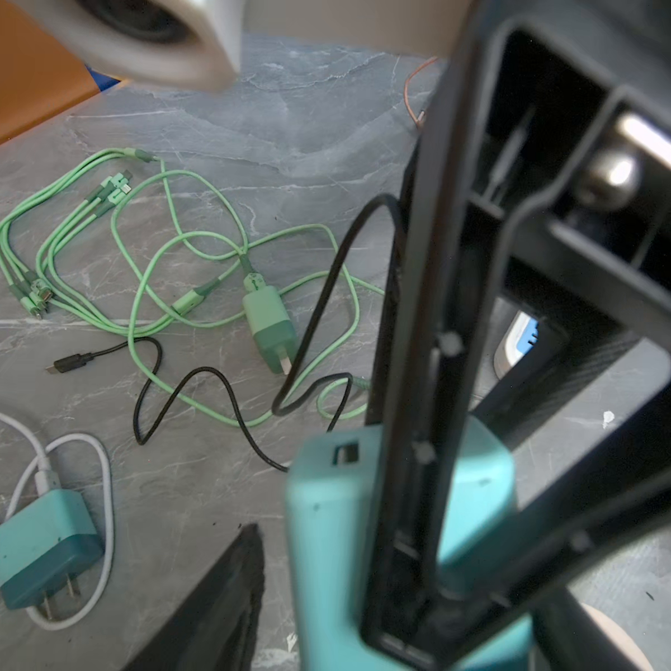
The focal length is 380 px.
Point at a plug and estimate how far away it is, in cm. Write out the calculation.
Location: (44, 543)
Edges: (15, 514), (67, 582)
Size in pixels = √((67 - 15)² + (582 - 514)²) = 86 px
Actual size ≈ 4.9 cm
Distance from the camera = focal length × actual size / size in pixels = 380 × 4.9 / 86 = 21.7 cm
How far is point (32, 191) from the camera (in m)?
0.361
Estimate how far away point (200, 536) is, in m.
0.239
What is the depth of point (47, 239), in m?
0.337
